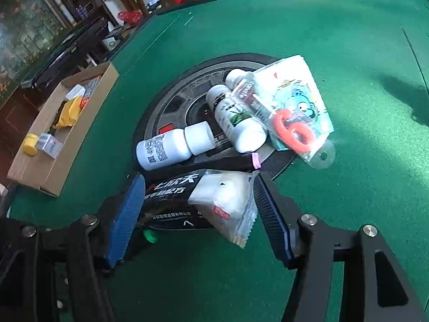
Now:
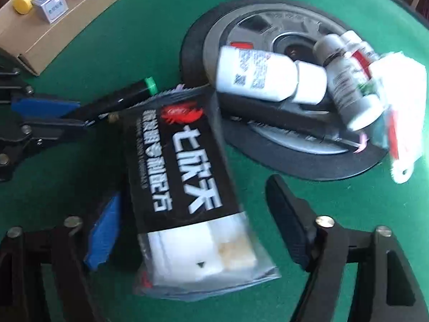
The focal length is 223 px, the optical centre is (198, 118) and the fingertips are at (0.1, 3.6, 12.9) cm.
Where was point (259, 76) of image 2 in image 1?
[160, 152]
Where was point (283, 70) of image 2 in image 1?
[175, 141]
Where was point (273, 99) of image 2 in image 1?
[182, 160]
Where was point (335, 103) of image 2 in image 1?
[228, 139]
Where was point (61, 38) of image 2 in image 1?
[63, 167]
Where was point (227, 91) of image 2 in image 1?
[151, 169]
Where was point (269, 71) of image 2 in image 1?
[164, 146]
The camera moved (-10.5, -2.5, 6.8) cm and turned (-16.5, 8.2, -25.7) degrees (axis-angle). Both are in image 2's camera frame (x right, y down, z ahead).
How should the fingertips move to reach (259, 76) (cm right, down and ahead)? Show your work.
Same point in image 1: (160, 152)
Lens distortion: small
Corrected for the turn = (160, 152) rotated by (16.5, -8.2, 25.7) degrees = (129, 61)
Parallax in x = 129 − 259 = -130 px
Pixels from centre = 129 − 198 = -69 px
Depth = (focal length × move right − pixels from centre × move ahead) / parallax = (223 × (-10.5) − (-69) × 6.8) / (-130) = (-2341.5 − (-469.2)) / (-130) = -1872.3 / (-130) = 14.4 cm
Right of the camera ≈ 4.1 cm
Down from the camera ≈ -2.8 cm
Offset = (right, down, depth) − fingertips = (4.1, -2.8, 14.4) − (0.1, 3.6, 12.9) = (4.0, -6.4, 1.5) cm
Is that point where the fingertips would close? no
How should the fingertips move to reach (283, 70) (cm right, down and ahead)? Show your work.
Same point in image 1: (175, 141)
Lens distortion: small
Corrected for the turn = (175, 141) rotated by (16.5, -8.2, 25.7) degrees = (149, 58)
Parallax in x = 149 − 283 = -134 px
Pixels from centre = 149 − 198 = -49 px
Depth = (focal length × move right − pixels from centre × move ahead) / parallax = (223 × (-10.5) − (-49) × 6.8) / (-134) = (-2341.5 − (-333.2)) / (-134) = -2008.3 / (-134) = 15.0 cm
Right of the camera ≈ 6.1 cm
Down from the camera ≈ -3.4 cm
Offset = (right, down, depth) − fingertips = (6.1, -3.4, 15.0) − (0.1, 3.6, 12.9) = (6.0, -7.0, 2.1) cm
Is that point where the fingertips would close? no
